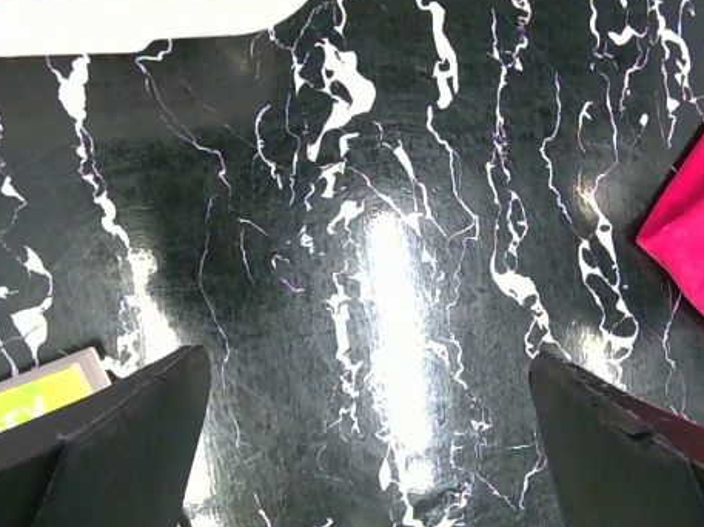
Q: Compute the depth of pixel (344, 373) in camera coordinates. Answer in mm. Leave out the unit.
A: 315
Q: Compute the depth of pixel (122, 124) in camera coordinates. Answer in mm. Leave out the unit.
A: 283
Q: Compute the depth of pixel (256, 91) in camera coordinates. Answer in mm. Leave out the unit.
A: 295
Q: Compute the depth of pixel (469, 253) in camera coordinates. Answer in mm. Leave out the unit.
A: 324
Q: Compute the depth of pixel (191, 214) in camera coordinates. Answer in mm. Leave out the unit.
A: 293
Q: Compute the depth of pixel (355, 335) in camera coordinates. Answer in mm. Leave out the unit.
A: 314
